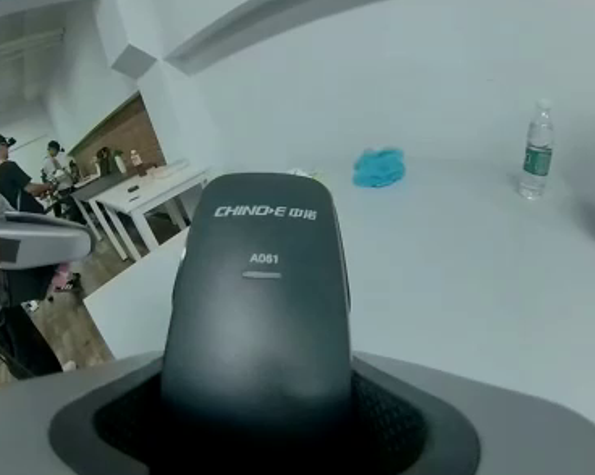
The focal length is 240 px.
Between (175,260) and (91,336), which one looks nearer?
(175,260)

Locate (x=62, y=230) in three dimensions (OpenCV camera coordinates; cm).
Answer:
(-18.9, -0.6, 14.5)

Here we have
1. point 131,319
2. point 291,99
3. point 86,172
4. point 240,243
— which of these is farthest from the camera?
point 86,172

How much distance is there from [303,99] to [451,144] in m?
0.650

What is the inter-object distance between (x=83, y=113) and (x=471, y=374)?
4060 mm

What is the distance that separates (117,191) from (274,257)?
1.802 m

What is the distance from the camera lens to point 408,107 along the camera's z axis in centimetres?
83.0

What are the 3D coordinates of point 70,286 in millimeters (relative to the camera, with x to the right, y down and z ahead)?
(-2197, 498, 1762)

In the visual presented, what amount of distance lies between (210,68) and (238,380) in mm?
1580

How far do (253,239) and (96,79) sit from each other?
307.9cm

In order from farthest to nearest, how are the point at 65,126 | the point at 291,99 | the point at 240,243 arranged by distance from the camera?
the point at 65,126 → the point at 291,99 → the point at 240,243

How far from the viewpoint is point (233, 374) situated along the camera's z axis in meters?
0.071

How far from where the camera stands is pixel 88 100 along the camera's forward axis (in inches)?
80.84

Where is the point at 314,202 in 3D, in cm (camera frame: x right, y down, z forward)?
(0.8, -1.6, 11.0)

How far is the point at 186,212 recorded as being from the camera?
1999mm

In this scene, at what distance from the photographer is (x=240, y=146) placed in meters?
1.385

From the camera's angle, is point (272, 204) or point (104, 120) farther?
point (104, 120)

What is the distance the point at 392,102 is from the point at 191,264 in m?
1.009

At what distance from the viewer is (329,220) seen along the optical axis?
109mm

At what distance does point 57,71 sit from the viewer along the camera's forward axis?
2133 millimetres

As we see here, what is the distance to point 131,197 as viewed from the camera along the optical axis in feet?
3.757

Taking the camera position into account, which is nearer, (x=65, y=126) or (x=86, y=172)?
(x=65, y=126)

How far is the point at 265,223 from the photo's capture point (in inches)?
3.86
